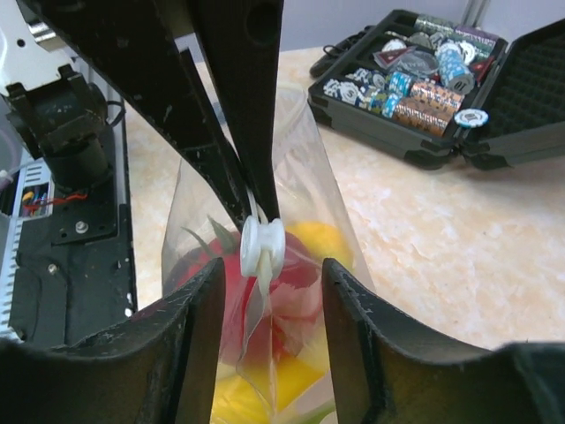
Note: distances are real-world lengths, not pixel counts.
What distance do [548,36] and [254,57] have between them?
2.334ft

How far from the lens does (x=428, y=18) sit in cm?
66.9

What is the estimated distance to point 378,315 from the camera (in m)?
0.091

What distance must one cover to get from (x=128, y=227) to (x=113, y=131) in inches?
6.74

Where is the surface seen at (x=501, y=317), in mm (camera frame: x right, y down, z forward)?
(223, 107, 383)

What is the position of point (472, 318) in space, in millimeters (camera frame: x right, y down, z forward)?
(192, 107, 382)

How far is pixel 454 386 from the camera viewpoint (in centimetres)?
4.6

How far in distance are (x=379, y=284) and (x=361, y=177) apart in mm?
157

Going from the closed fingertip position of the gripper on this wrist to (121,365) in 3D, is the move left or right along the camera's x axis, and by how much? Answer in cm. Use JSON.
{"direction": "left", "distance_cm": 1.9}

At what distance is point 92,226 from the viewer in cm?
43.2

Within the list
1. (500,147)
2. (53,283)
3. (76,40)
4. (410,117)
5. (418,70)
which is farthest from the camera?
(418,70)

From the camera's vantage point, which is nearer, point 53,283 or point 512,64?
point 53,283

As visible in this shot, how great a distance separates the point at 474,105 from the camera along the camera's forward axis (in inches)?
20.35

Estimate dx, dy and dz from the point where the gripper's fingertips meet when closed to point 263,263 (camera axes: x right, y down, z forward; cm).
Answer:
(-0.2, -0.7, -4.2)

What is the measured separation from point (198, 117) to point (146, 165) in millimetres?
445

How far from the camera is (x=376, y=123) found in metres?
0.501

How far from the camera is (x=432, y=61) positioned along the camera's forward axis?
0.563m

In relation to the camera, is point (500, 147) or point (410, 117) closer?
point (500, 147)

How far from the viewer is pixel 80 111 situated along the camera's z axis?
0.381 m

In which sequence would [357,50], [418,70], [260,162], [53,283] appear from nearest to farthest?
1. [260,162]
2. [53,283]
3. [418,70]
4. [357,50]

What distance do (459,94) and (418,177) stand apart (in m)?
0.128

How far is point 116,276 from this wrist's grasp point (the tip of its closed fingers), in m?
0.308

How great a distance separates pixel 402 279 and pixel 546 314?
149 mm

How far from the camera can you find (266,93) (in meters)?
0.095

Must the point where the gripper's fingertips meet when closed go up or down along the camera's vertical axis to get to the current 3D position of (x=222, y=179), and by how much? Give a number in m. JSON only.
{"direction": "up", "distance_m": 0.031}

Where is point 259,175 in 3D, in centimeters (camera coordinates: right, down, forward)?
(-0.7, -1.1, 11.2)
